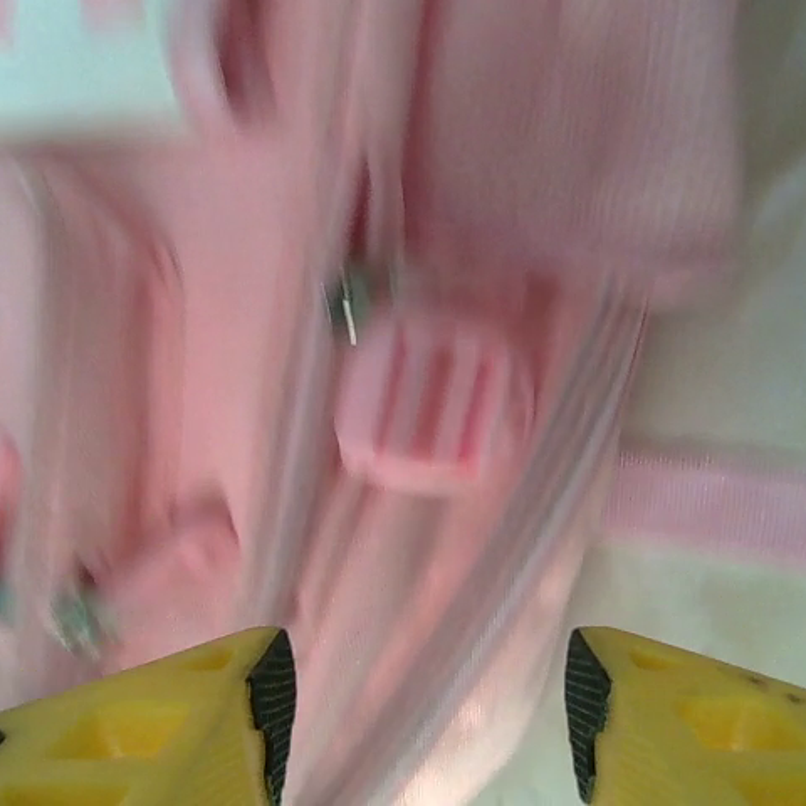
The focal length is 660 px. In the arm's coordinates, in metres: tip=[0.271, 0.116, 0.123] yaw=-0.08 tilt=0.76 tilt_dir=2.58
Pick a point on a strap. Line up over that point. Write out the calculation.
Strap: pixel (798, 512)
Where the gripper would land: (695, 501)
Error right in the picture ≈ 0.025 m
Error up in the picture ≈ 0.001 m
Picture right, in the arm's axes = (cos(yaw), sin(yaw)) = (cos(-0.08), sin(-0.08)) = (0.997, -0.080)
Picture up, in the arm's axes = (-sin(yaw), cos(yaw)) = (0.080, 0.997)
Move = error right * picture right + error up * picture up = 0.025 * (0.997, -0.080) + 0.001 * (0.080, 0.997) = (0.025, -0.001) m
Goal = tip + move = (0.271, 0.116) + (0.025, -0.001) = (0.296, 0.115) m
Distance to move = sqrt(0.025^2 + (-0.001)^2) = 0.025 m
Already lined up (within 0.02 m)? 0.025 >= 0.02, so no
